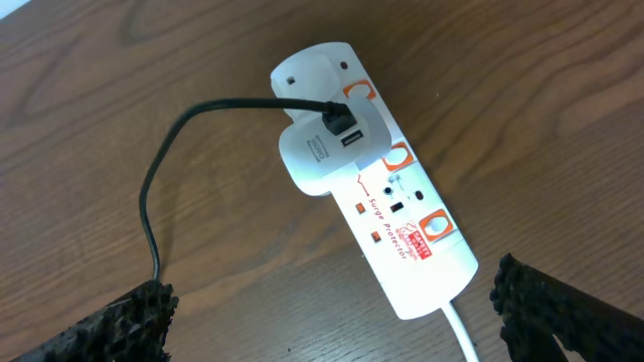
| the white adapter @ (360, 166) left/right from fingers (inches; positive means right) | +1.0 |
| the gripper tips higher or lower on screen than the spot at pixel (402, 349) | higher |
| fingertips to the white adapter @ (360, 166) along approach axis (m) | 0.114 |
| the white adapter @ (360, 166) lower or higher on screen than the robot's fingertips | higher |
